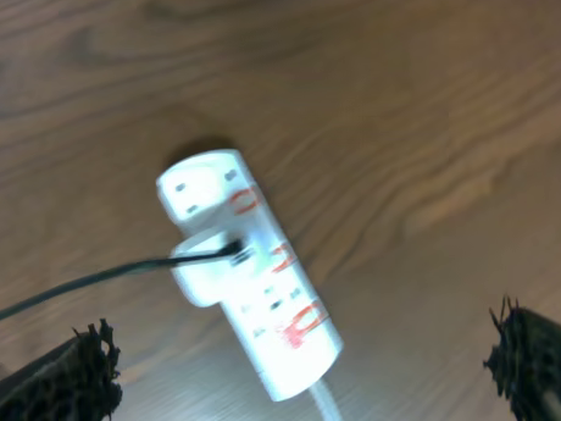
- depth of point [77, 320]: 32.8 centimetres
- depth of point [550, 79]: 39.1 centimetres
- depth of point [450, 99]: 38.0 centimetres
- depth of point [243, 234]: 28.5 centimetres
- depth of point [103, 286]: 33.2 centimetres
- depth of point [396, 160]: 37.1 centimetres
